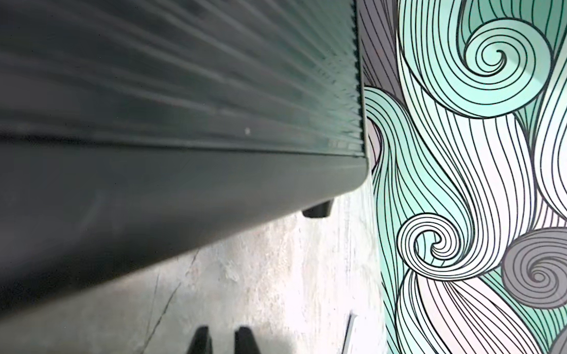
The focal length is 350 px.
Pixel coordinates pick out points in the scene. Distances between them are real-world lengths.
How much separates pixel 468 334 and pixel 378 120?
1.258 feet

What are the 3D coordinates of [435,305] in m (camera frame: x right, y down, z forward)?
(0.264, 0.213, 0.710)

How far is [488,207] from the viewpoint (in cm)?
64.7

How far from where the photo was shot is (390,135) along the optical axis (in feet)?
2.189

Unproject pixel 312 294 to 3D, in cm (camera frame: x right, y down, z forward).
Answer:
(2.0, 8.8, 29.9)

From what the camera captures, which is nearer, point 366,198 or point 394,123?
point 366,198

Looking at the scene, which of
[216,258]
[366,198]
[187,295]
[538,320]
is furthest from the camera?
[538,320]

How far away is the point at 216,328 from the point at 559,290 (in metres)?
0.664

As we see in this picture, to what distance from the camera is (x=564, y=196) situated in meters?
0.613

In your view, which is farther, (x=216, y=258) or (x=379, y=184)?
(x=379, y=184)

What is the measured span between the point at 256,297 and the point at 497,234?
1.881ft

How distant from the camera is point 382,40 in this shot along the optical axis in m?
0.634

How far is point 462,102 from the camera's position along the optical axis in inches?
24.48

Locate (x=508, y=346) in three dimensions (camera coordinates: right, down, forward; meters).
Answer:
(0.365, 0.261, 0.688)

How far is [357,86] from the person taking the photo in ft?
0.515

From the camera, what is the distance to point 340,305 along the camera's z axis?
38.2 centimetres

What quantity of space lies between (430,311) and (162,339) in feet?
2.230

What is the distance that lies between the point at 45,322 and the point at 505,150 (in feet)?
2.218

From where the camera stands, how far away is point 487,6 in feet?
1.903

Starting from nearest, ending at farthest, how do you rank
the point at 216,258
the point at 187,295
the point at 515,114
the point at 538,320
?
the point at 187,295 → the point at 216,258 → the point at 515,114 → the point at 538,320

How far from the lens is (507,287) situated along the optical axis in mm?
666

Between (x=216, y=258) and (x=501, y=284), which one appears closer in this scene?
(x=216, y=258)

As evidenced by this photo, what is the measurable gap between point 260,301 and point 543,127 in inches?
22.60
